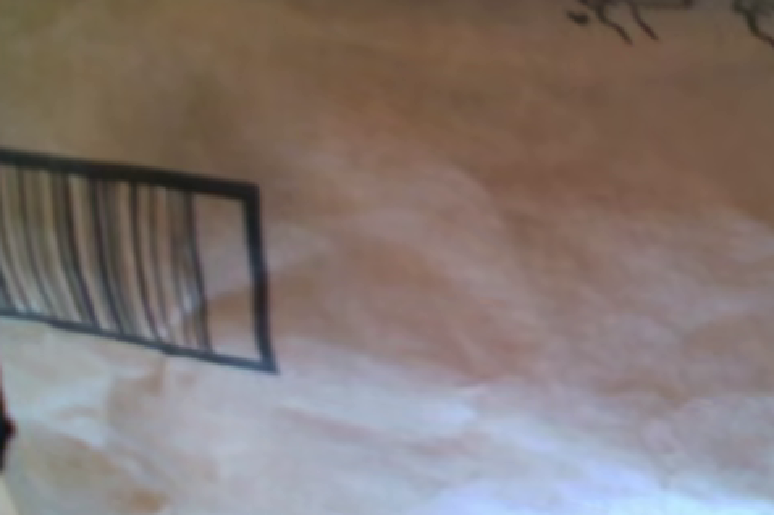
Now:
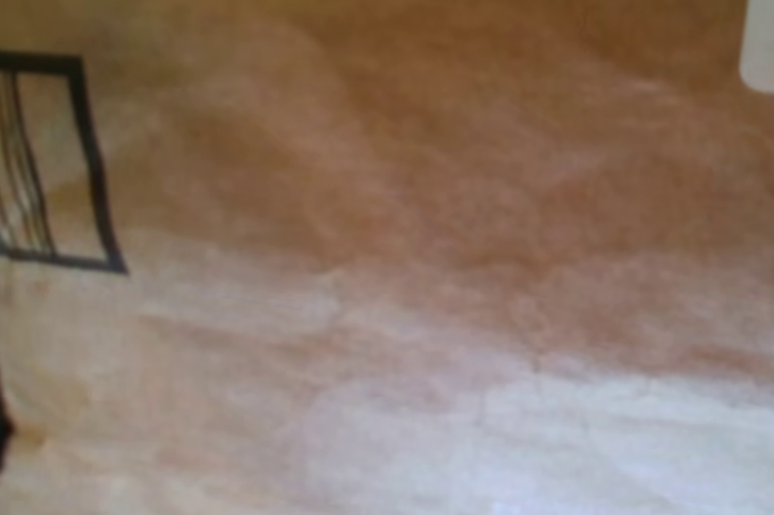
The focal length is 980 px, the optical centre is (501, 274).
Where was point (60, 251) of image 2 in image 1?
[216, 350]
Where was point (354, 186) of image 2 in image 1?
[506, 313]
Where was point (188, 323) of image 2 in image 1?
[327, 419]
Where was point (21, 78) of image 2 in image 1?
[197, 198]
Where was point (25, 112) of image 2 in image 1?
[196, 227]
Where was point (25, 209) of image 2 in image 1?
[186, 312]
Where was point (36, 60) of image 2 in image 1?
[213, 183]
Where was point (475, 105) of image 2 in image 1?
[630, 252]
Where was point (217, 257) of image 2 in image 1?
[365, 365]
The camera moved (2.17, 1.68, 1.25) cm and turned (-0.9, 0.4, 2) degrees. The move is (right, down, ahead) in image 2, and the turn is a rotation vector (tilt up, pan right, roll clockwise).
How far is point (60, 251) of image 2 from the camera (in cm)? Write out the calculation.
In image 1: (216, 350)
Lens distortion: small
Without the rotation = (216, 350) rotated by (0.9, -0.4, -2) degrees = (211, 345)
Disparity in x = 211 - 60 = 151 px
Pixels from centre = 211 - 501 = -290 px
Depth = (focal length · move right - pixels from centre · move ahead) / disparity = (980 · 2.17 - (-290) · 1.25) / 151 = (2126.6 - (-362.5)) / 151 = 2489.1 / 151 = 16.5 cm
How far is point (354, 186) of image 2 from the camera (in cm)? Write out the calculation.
In image 1: (506, 313)
Lens distortion: small
Without the rotation = (506, 313) rotated by (0.9, -0.4, -2) degrees = (500, 298)
Disparity in x = 500 - 354 = 146 px
Pixels from centre = 500 - 501 = -1 px
Depth = (focal length · move right - pixels from centre · move ahead) / disparity = (980 · 2.17 - (-1) · 1.25) / 146 = (2126.6 - (-1.25)) / 146 = 2127.85 / 146 = 14.6 cm
